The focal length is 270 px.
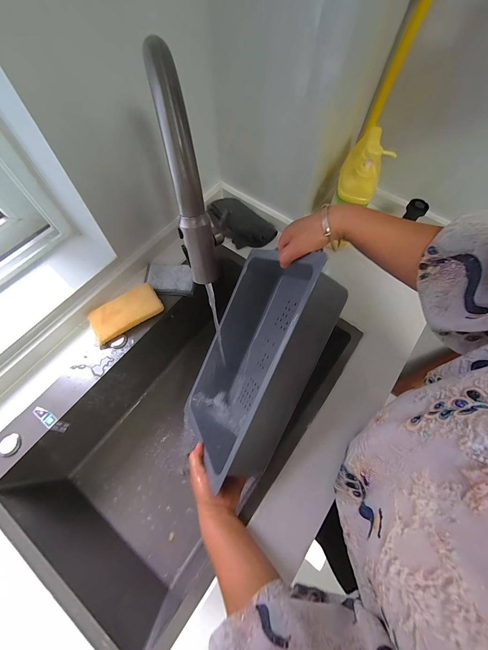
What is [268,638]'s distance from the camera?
0.895ft

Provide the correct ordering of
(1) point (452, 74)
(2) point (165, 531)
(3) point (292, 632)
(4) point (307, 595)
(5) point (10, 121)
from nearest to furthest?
(3) point (292, 632) < (4) point (307, 595) < (5) point (10, 121) < (1) point (452, 74) < (2) point (165, 531)

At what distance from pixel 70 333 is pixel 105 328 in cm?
9.0

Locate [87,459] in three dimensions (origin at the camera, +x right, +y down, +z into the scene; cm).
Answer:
(-37.8, 32.7, 66.0)

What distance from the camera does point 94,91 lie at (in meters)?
0.423

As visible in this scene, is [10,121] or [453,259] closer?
[453,259]

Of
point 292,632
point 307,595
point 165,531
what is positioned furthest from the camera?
point 165,531

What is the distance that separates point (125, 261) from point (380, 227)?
20.18 inches

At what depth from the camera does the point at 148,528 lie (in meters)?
0.615

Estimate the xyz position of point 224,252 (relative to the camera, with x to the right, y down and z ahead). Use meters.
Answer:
(-0.049, -0.186, 0.696)

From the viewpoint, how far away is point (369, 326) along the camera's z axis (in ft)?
1.951

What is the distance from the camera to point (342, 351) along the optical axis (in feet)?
1.971

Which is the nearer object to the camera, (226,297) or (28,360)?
(28,360)

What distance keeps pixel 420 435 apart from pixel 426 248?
0.708 feet

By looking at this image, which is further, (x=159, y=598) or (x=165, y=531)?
(x=165, y=531)

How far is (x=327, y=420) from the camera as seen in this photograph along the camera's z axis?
602mm

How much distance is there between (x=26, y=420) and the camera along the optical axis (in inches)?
20.11

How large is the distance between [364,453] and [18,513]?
1.890ft

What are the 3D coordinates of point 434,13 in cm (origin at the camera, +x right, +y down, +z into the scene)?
(32.1, -52.3, 45.8)

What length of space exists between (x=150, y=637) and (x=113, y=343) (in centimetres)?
51.2

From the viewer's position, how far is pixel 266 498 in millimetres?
501

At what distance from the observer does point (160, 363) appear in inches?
34.40

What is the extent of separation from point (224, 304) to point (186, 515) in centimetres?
51.9
